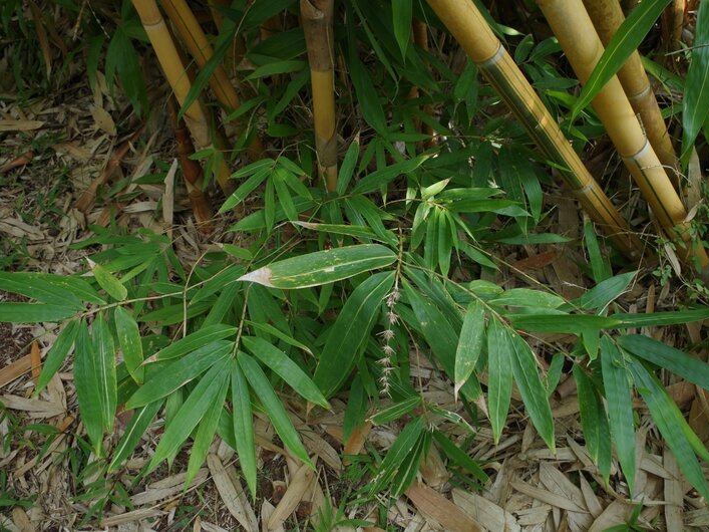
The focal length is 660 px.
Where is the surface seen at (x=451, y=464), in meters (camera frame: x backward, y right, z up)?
(-1.21, 0.18, -0.37)

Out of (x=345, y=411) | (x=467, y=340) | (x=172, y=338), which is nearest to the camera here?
(x=467, y=340)

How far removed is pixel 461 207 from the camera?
2.99 feet

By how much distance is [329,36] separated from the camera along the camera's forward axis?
3.00 ft

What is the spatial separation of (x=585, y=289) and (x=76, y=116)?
1.26 metres

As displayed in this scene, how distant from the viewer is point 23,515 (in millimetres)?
1313

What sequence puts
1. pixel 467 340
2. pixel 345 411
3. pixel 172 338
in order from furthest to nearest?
pixel 345 411 → pixel 172 338 → pixel 467 340

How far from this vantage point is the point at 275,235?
1.13 metres

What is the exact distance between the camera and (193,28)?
1074 millimetres

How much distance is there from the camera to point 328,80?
3.12 feet

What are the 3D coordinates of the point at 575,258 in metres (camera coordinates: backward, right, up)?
(-1.26, 0.43, 0.01)

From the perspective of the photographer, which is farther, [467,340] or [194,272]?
[194,272]

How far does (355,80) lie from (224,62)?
30 cm

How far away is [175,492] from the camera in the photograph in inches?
50.4

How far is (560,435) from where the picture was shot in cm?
120

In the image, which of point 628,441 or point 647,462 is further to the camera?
point 647,462

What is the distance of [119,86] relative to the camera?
5.22 ft

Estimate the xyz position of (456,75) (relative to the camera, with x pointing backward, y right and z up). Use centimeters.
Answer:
(-124, 19, 36)

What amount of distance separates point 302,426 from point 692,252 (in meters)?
0.76

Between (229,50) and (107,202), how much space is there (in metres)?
0.54

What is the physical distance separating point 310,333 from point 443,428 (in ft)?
1.03

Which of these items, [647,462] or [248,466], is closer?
[248,466]

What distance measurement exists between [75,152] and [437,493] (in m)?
1.15
